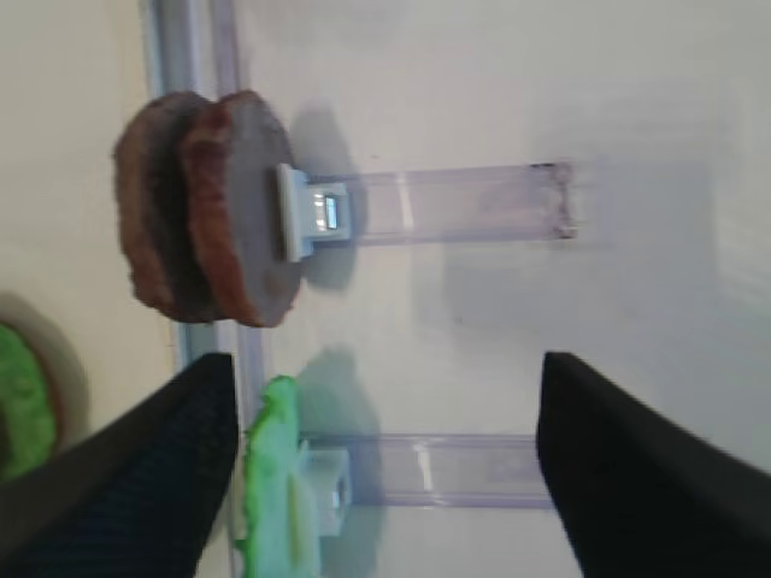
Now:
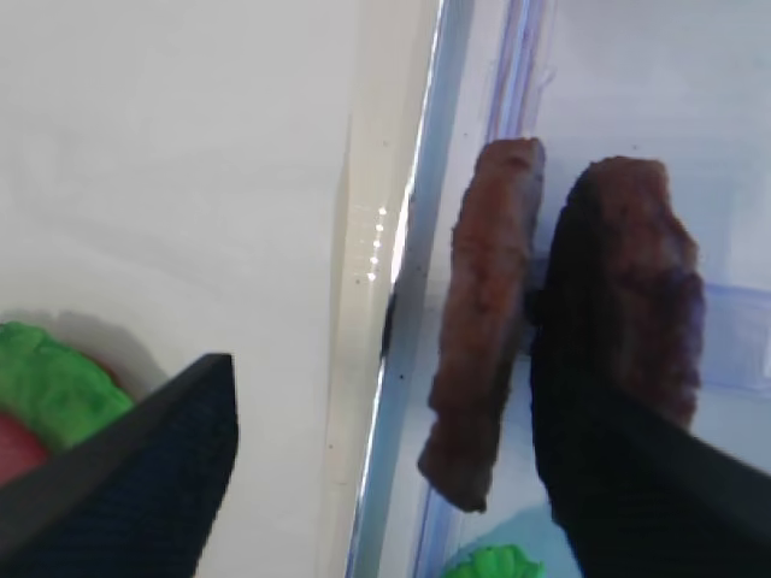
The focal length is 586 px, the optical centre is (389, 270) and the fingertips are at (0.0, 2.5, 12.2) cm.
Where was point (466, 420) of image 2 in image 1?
[136, 253]
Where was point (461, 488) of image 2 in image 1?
[153, 296]
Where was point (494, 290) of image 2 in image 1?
[129, 174]
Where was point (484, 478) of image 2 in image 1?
[167, 289]
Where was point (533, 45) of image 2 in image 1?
[233, 33]
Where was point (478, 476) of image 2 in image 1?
[157, 287]
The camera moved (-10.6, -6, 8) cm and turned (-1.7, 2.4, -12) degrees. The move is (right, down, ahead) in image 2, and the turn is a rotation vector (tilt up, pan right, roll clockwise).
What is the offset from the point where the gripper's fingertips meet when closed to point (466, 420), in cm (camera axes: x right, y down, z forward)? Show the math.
Match in image 1: (136, 253)
Lens distortion: small
Corrected for the turn = (136, 253) rotated by (1.7, -2.4, 12) degrees = (117, 179)
Parallax in x = 117 - 466 = -349 px
Pixels from centre = 117 - 389 = -272 px
Depth = (focal length * move right - pixels from centre * move ahead) / parallax = (586 * (-10.6) - (-272) * 8) / (-349) = (-6211.6 - (-2176)) / (-349) = -4035.6 / (-349) = 11.6 cm
Right of the camera = (x - centre x) * depth / focal length = (466 - 389) * 11.6 / 586 = 1.5 cm
Down from the camera = (y - centre y) * depth / focal length = (420 - 270) * 11.6 / 586 = 3.0 cm
Offset = (right, down, depth) - fingertips = (1.5, 3.0, 11.6) - (0.0, 2.5, 12.2) = (1.5, 0.5, -0.6) cm
Between the fingers? yes
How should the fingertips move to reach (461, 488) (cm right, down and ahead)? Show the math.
Match in image 1: (153, 296)
Lens distortion: small
Corrected for the turn = (153, 296) rotated by (1.7, -2.4, 12) degrees = (126, 226)
Parallax in x = 126 - 461 = -335 px
Pixels from centre = 126 - 389 = -263 px
Depth = (focal length * move right - pixels from centre * move ahead) / parallax = (586 * (-10.6) - (-263) * 8) / (-335) = (-6211.6 - (-2104)) / (-335) = -4107.6 / (-335) = 12.3 cm
Right of the camera = (x - centre x) * depth / focal length = (461 - 389) * 12.3 / 586 = 1.5 cm
Down from the camera = (y - centre y) * depth / focal length = (488 - 270) * 12.3 / 586 = 4.6 cm
Offset = (right, down, depth) - fingertips = (1.5, 4.6, 12.3) - (0.0, 2.5, 12.2) = (1.5, 2.1, 0.1) cm
Between the fingers? no
